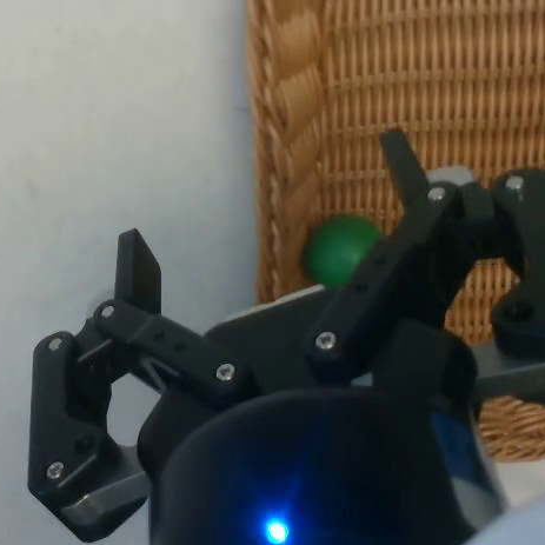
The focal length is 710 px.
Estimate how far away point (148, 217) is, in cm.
41.7
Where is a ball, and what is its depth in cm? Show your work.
Position in the image: (340, 251)
Opposite edges: (313, 279), (359, 217)
Span in pixels = √((359 - 313)² + (279 - 217)²) = 77 px
Real span ≈ 4.1 cm
Distance = focal length × real span / span in pixels = 710 × 4.1 / 77 = 37.8 cm
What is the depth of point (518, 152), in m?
0.37
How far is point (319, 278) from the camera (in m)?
0.39
